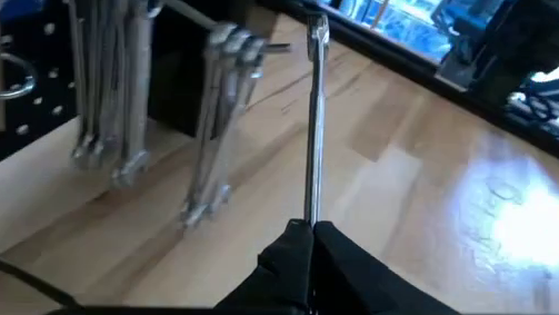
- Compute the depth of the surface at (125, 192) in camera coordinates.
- I'd estimate 23.1cm.
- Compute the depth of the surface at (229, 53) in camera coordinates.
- I'd estimate 14.8cm.
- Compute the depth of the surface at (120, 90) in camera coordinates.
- I'd estimate 17.2cm.
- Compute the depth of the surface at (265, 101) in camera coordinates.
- I'd estimate 38.0cm.
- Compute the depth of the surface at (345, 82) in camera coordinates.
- I'd estimate 48.8cm.
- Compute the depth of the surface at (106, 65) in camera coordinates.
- I'd estimate 16.6cm.
